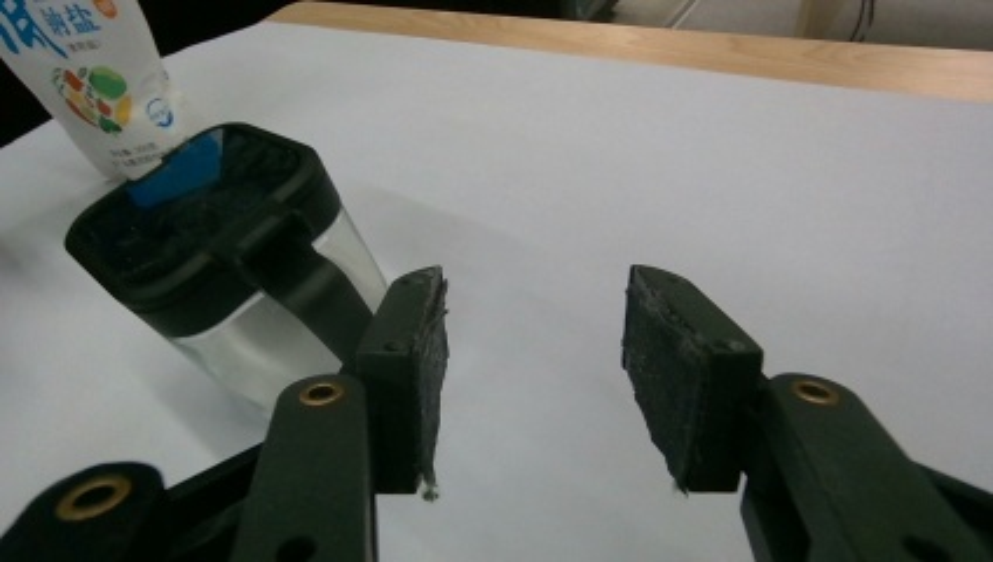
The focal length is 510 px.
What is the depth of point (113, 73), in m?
0.304
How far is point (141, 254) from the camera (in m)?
0.150
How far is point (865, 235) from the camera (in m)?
0.206
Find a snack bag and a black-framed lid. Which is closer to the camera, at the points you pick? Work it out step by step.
Snack bag: pixel (78, 45), depth ≈ 29.1 cm
Black-framed lid: pixel (162, 240), depth ≈ 15.3 cm
Compare the depths: 15.3 < 29.1
Answer: black-framed lid
